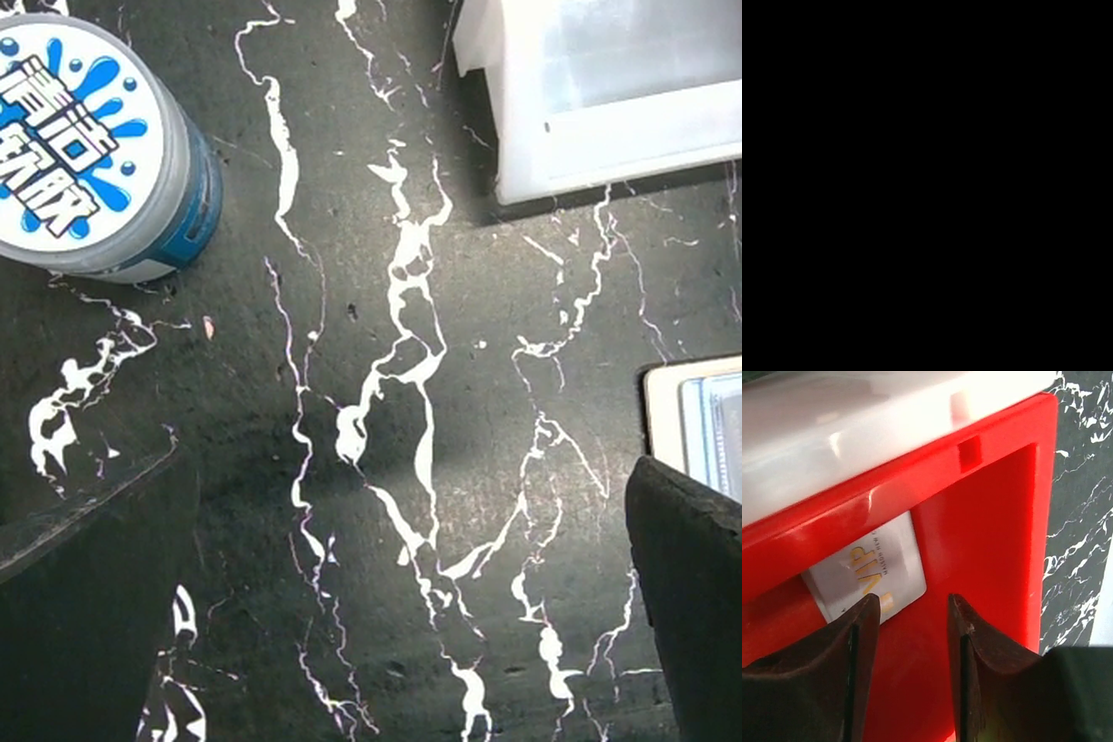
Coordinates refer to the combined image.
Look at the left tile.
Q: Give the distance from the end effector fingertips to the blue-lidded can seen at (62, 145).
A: The gap is 12.3 cm.
